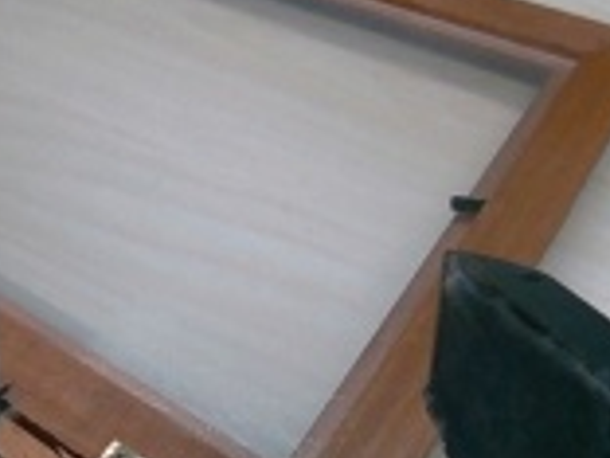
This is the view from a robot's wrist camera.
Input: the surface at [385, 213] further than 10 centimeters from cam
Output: yes
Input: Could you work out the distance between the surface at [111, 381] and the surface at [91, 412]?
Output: about 0.9 centimeters
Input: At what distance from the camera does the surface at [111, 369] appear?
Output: about 18.8 centimeters
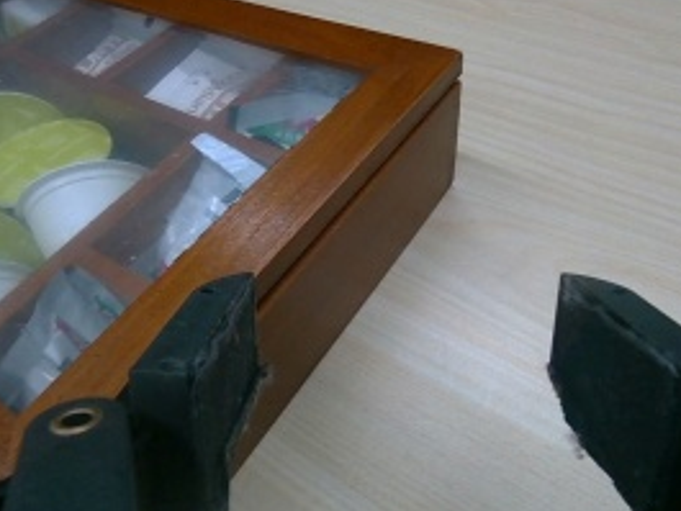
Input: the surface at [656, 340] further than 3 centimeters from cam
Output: yes
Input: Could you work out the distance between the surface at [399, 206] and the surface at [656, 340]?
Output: about 13.5 centimeters
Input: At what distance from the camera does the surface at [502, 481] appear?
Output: about 16.5 centimeters
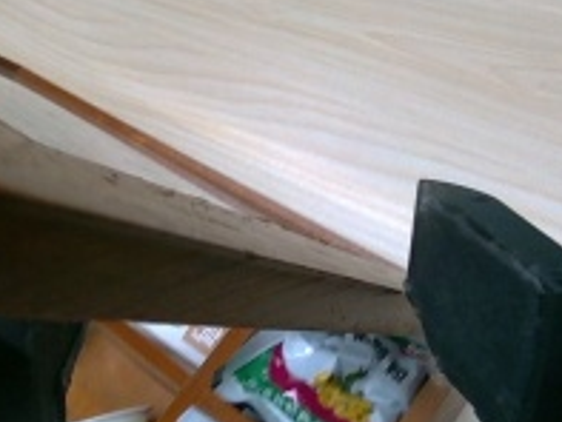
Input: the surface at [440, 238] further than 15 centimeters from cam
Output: no
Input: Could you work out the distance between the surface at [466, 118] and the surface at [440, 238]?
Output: about 24.7 centimeters
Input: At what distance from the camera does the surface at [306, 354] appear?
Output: about 21.9 centimeters
